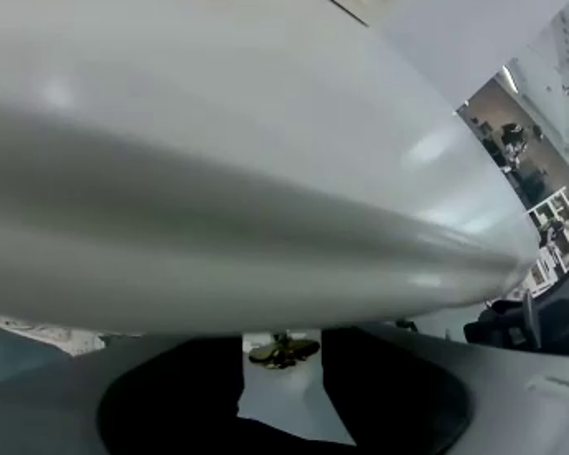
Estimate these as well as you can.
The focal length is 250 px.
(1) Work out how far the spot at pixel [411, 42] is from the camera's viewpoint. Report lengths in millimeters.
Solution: 419 millimeters.
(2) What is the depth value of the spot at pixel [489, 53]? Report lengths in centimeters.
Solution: 45.7 centimeters.
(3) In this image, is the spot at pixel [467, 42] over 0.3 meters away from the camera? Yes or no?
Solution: Yes.
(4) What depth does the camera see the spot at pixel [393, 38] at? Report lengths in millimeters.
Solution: 409 millimeters.
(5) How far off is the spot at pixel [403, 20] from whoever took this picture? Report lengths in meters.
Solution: 0.372 meters.
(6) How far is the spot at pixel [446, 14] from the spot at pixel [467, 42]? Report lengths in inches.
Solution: 4.8 inches.
